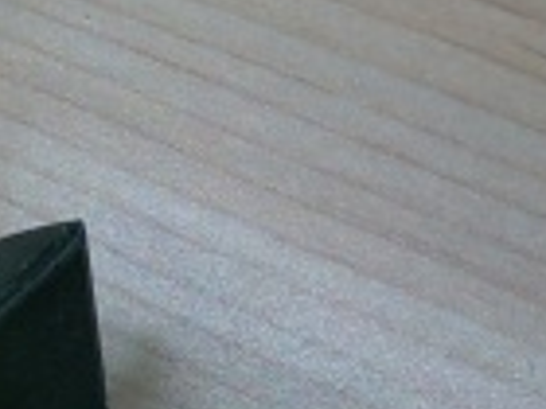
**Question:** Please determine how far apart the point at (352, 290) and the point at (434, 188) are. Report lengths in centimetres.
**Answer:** 1.7 cm

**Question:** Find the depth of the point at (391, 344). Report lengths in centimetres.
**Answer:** 10.0 cm

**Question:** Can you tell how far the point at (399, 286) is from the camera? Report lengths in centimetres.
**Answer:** 10.3 cm

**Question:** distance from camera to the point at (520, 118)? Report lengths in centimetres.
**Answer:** 11.0 cm

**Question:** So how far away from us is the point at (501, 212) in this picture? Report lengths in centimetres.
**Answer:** 10.5 cm

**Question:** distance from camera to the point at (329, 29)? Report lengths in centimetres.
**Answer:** 12.2 cm

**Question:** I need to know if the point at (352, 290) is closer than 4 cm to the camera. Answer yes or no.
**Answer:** No

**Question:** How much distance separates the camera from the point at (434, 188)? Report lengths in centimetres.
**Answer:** 10.8 cm

